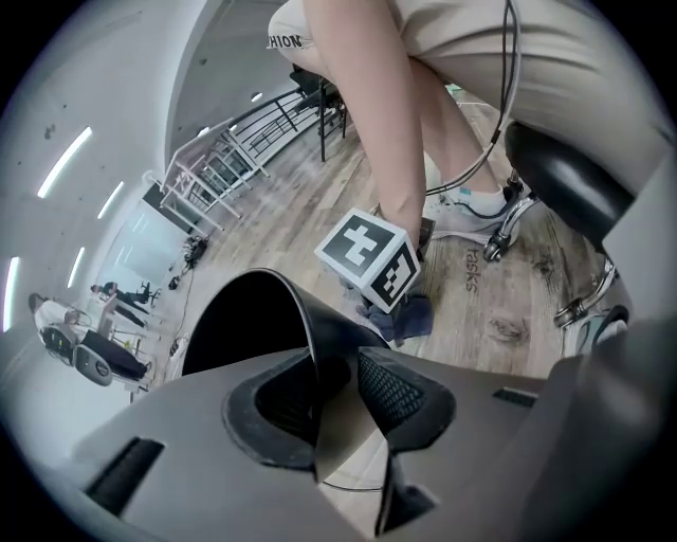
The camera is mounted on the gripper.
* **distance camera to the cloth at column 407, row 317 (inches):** 10.2
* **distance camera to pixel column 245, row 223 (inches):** 44.0
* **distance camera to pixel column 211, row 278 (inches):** 37.4
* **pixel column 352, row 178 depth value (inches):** 26.9
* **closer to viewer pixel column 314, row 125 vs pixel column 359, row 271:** pixel column 359, row 271
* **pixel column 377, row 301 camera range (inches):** 5.8
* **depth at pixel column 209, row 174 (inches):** 76.0
